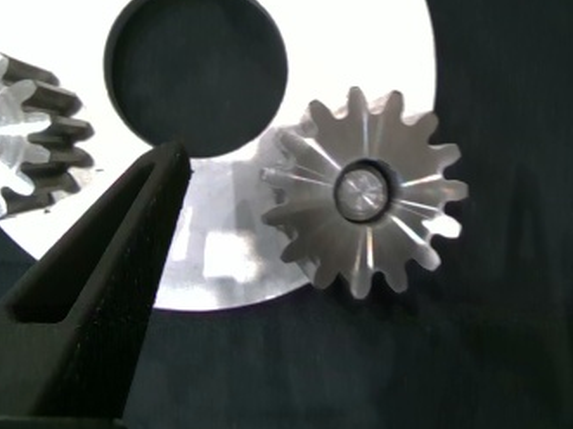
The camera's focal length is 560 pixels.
[request] Which is more close to camera, the larger gear at pixel <360, 191> or the white disc at pixel <369, 7>? Answer in JSON.
[reply] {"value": "larger gear"}
[request] nearer the camera? the point at <14, 146> or the point at <551, 357>
Answer in JSON.
[reply] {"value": "point at <14, 146>"}
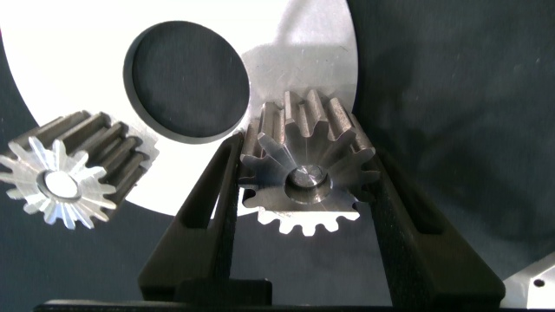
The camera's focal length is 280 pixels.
[request] Which is more close to camera, the point at <154, 234> or the silver plate at pixel <69, 78>? Answer in JSON.
[reply] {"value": "silver plate at pixel <69, 78>"}
[request] nearer the camera? the point at <392, 115> or the larger gear at pixel <303, 173>
Answer in JSON.
[reply] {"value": "larger gear at pixel <303, 173>"}
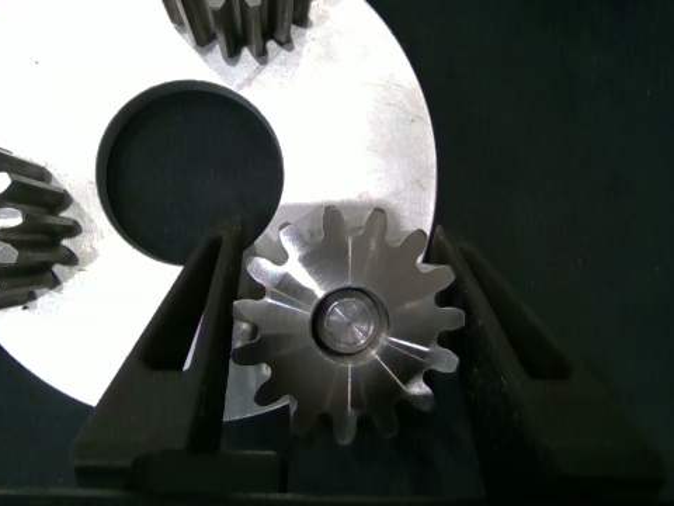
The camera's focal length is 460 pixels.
[request] Which is more close to camera, the point at <656, 54> or the round silver plate at pixel <369, 127>? Answer in JSON.
[reply] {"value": "round silver plate at pixel <369, 127>"}
[request] nearer the camera? the point at <136, 30> or the point at <385, 333>
Answer in JSON.
[reply] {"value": "point at <385, 333>"}
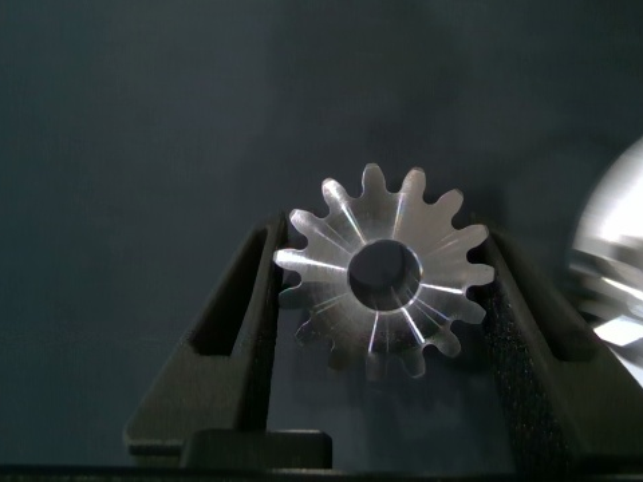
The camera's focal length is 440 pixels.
[request] Which is more close to camera, the point at <253, 279> or the point at <543, 441>? Answer in JSON.
[reply] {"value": "point at <543, 441>"}
[request] nearer the camera? the point at <206, 224> or the point at <614, 418>
Answer in JSON.
[reply] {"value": "point at <614, 418>"}
